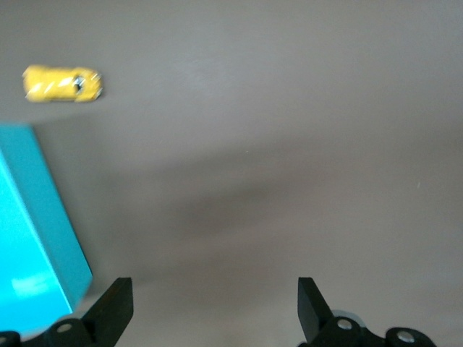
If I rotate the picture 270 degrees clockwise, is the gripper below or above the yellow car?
above

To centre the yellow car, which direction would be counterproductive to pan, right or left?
right

